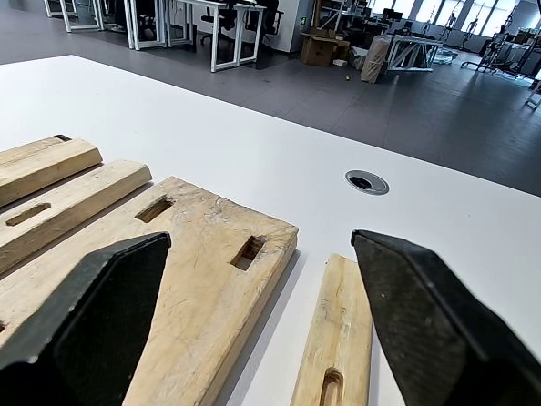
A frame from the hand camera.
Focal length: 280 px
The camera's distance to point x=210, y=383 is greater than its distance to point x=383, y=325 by fifty-two millimetres.
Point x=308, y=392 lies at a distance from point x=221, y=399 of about forty-nine millimetres.
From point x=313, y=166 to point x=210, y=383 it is three hundred eight millimetres.
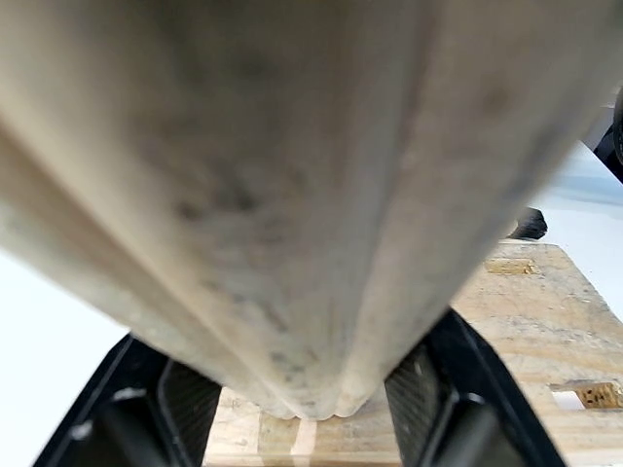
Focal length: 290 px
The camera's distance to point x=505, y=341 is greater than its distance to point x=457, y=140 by one hundred four millimetres.
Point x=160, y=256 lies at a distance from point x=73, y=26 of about twenty-eight millimetres.
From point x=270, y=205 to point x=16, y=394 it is two hundred fifteen millimetres.
